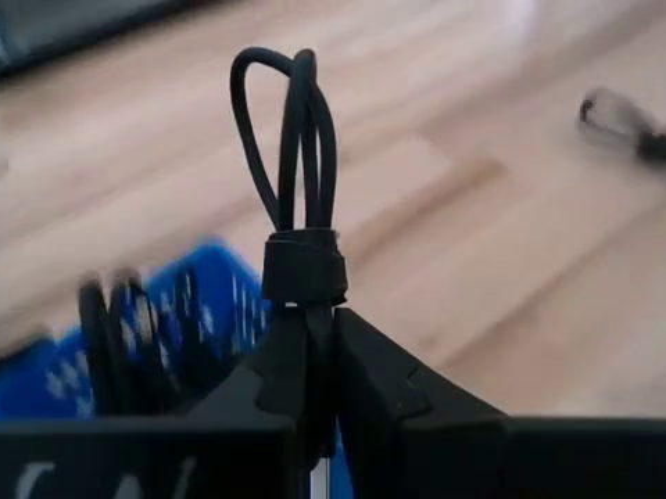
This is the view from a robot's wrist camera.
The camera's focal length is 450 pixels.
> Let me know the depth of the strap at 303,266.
9.8 cm
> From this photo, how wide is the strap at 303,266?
1.8 cm
